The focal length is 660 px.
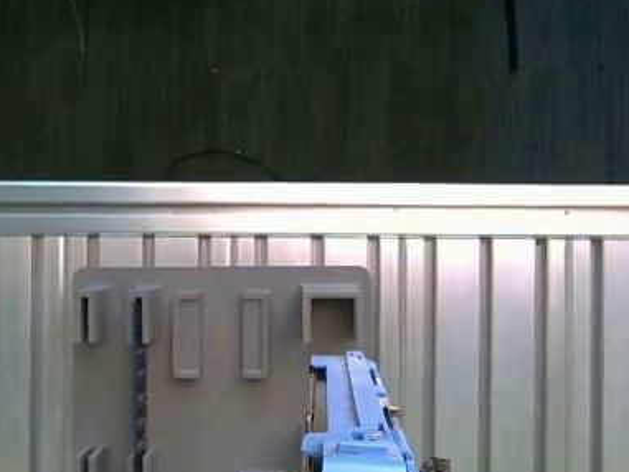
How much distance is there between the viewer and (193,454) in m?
0.451

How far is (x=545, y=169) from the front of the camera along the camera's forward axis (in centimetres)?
131.0

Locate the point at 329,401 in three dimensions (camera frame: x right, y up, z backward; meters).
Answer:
(0.004, -0.049, -0.195)

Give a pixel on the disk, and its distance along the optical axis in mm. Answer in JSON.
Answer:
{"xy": [354, 459], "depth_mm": 139}

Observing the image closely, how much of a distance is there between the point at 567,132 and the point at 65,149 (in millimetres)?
1012

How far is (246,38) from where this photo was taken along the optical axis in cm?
131.4

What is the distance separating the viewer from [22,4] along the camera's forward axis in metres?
1.312

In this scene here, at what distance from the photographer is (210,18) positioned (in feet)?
4.312

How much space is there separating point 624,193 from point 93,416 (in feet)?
1.329

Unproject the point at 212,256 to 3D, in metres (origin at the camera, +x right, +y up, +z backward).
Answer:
(-0.072, -0.014, -0.461)

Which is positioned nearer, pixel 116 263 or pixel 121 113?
pixel 116 263

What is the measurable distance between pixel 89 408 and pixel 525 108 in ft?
3.628

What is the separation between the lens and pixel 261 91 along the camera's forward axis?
131.2 cm

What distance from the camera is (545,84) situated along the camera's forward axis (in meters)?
1.315

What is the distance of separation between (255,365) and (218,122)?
932mm

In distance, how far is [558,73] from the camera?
4.316 ft

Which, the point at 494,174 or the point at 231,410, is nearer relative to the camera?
the point at 231,410

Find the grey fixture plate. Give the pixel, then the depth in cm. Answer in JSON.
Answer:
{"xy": [222, 385], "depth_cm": 45.0}
